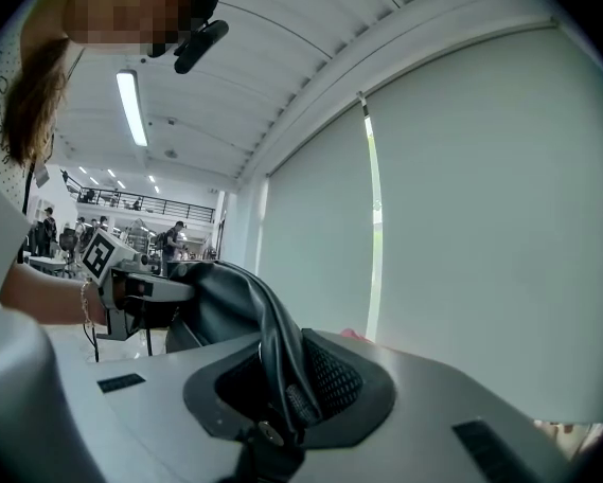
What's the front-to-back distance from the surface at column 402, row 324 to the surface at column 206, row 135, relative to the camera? 1.18 m.
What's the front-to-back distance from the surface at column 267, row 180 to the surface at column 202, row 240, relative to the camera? 1.97 m.
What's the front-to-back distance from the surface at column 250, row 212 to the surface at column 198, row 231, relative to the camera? 2.12 m.
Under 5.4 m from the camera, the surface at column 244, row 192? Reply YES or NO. YES.
